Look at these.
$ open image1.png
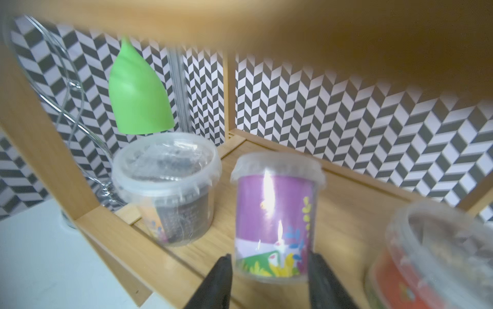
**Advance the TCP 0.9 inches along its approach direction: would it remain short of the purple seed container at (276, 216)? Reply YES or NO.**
NO.

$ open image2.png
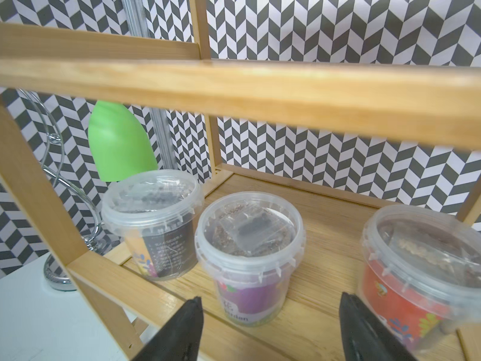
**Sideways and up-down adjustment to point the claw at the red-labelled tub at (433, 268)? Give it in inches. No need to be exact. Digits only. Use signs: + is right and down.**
+4, +0

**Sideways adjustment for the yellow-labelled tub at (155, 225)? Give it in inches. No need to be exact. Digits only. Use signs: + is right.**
-3

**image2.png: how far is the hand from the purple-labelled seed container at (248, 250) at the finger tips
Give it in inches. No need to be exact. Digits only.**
1

